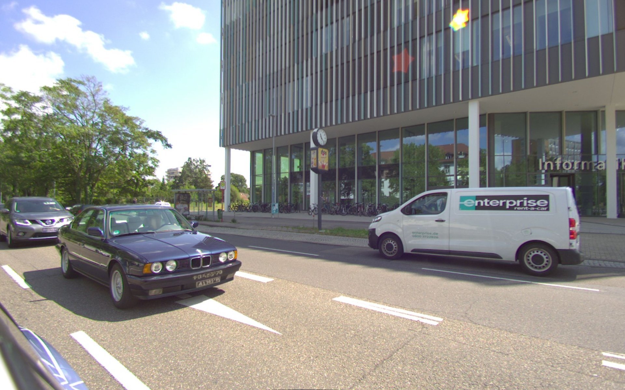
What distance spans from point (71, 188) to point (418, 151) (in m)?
59.8

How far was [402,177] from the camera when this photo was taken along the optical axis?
30.2m

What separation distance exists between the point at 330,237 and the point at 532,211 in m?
8.88

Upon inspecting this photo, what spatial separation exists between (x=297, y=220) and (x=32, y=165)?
163 feet

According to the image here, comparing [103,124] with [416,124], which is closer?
[416,124]

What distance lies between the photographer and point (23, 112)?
110ft

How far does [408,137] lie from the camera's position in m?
33.9

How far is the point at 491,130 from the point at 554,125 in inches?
339

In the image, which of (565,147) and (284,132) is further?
(284,132)

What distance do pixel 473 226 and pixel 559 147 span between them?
77.1 feet

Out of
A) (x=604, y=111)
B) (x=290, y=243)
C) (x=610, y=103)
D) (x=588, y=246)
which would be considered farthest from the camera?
(x=604, y=111)

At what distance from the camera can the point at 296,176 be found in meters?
38.9

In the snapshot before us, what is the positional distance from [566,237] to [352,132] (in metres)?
26.4

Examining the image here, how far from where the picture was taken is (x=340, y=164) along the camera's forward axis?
1381 inches

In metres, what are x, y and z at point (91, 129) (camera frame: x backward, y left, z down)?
(-37.30, 24.78, -7.20)

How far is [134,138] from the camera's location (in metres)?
43.3

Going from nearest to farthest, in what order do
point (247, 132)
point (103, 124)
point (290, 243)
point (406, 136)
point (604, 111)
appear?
point (290, 243)
point (604, 111)
point (406, 136)
point (247, 132)
point (103, 124)

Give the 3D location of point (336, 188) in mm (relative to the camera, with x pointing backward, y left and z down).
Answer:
(-34502, -3040, -606)

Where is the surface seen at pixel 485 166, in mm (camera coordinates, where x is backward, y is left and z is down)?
(-25348, -13914, -2094)

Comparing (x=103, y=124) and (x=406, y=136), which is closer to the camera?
(x=406, y=136)

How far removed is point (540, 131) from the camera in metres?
31.2

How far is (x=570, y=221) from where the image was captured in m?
6.43

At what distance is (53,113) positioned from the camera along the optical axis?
119 feet
